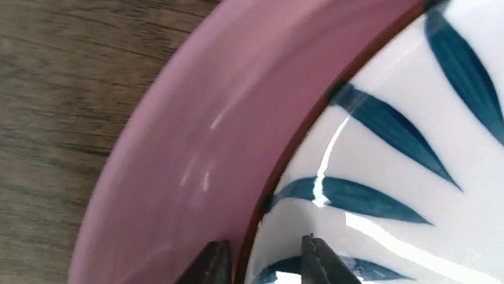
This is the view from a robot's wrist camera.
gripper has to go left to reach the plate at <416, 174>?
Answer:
No
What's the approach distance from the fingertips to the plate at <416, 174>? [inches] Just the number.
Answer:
0.5
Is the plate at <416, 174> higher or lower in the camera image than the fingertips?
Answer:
Higher
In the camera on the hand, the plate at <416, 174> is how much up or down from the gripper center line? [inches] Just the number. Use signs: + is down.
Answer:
-0.8
